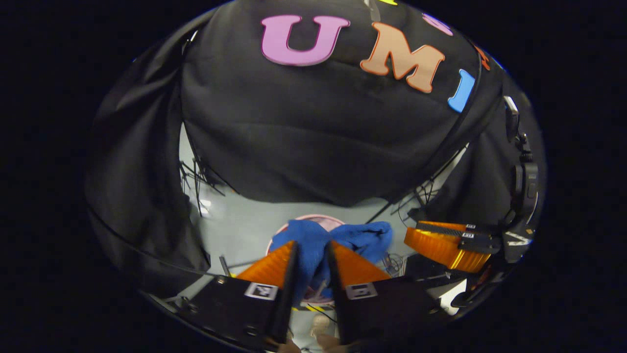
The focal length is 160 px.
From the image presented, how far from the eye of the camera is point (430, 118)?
0.492 m

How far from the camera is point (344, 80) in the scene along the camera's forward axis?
426 mm

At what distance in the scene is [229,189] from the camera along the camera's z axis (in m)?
1.140

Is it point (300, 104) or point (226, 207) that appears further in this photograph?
point (226, 207)

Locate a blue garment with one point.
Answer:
(365,238)

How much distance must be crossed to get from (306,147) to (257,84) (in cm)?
37.2

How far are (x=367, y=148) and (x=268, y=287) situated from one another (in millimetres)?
689

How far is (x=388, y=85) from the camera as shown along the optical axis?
423 mm

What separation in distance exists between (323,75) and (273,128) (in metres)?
0.310

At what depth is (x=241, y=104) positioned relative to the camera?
1.687 ft

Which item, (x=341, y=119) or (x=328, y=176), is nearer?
(x=341, y=119)

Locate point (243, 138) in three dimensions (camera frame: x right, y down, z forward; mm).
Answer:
(-317, -210, 636)

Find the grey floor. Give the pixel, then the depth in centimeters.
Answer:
(245,225), 104.9 centimeters

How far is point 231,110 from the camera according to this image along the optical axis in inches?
20.91

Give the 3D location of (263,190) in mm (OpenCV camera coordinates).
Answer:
(-328, 86, 995)

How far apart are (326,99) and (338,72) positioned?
12.3 cm

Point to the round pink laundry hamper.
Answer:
(313,217)

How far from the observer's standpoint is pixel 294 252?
0.118 metres

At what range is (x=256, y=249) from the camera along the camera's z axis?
3.196 feet
